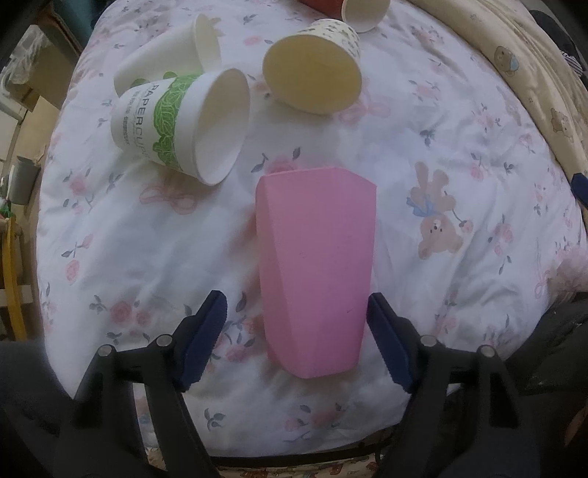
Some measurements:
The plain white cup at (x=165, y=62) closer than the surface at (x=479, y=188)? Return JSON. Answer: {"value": true}
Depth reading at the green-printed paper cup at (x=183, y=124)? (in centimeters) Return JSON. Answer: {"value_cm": 9.1}
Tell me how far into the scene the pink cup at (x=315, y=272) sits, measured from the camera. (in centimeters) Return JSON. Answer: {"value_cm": 9.5}
